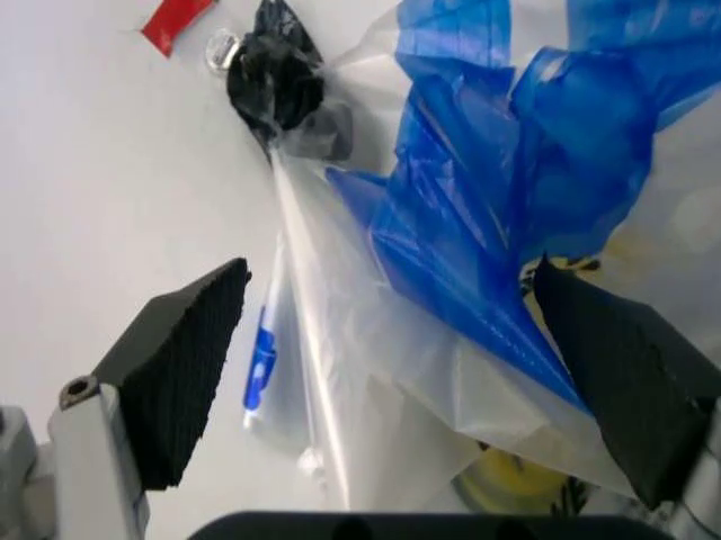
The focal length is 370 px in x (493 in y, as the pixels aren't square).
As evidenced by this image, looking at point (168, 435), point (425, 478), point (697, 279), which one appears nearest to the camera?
point (168, 435)

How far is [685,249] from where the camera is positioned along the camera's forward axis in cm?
23.5

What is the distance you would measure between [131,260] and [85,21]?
0.451ft

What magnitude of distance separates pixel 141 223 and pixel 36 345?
0.10 meters

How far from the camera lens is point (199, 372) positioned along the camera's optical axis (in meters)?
0.09

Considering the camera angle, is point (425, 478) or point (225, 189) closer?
point (425, 478)

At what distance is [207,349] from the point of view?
0.10 meters

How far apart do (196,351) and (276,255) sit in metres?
0.17

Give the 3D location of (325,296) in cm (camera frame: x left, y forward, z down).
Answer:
(1.9, 22.0, 1.0)

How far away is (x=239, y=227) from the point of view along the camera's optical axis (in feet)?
0.86

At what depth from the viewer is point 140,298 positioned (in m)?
0.26

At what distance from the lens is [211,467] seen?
10.11 inches

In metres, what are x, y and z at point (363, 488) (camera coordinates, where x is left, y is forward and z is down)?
(-0.004, 0.198, 0.088)

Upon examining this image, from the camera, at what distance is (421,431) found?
19.7 centimetres

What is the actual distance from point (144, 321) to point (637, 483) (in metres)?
0.12

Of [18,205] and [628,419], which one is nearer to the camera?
[628,419]

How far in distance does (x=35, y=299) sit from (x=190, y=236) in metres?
0.12

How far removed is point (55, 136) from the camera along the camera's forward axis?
262 mm

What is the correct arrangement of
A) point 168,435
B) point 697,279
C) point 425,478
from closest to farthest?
point 168,435, point 425,478, point 697,279

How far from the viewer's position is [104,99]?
0.26 meters

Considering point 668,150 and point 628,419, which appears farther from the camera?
point 668,150

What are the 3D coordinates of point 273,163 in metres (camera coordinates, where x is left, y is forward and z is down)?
(0.054, 0.238, -0.054)
